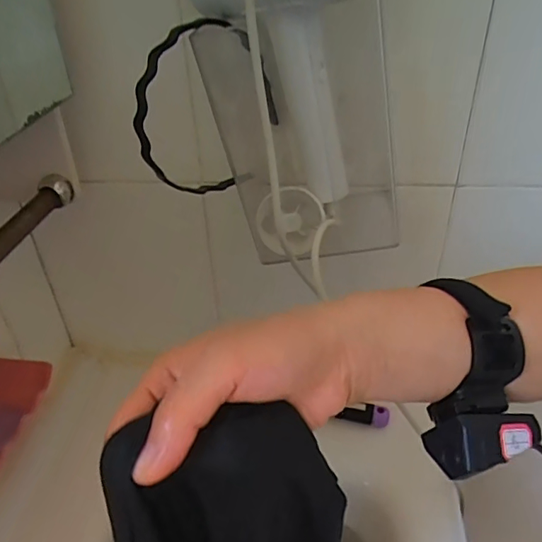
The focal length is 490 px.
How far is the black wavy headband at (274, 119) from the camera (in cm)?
38.8
